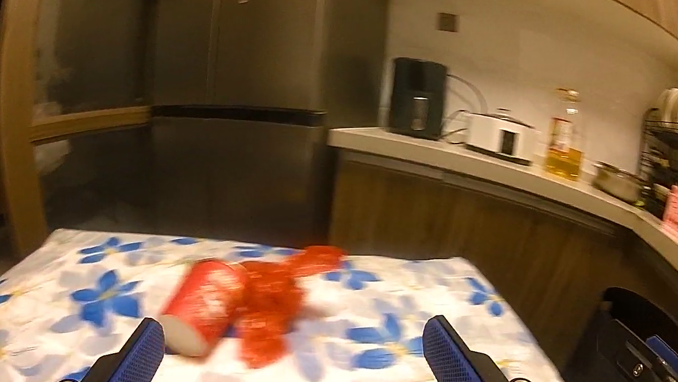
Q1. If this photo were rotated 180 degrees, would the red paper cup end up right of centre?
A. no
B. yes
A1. B

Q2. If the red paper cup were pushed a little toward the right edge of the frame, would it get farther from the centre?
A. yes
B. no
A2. B

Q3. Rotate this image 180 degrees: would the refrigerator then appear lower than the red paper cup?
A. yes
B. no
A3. A

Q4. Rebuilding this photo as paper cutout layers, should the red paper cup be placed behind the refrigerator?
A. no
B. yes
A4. A

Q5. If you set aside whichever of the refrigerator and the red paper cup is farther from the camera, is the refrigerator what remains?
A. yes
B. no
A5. B

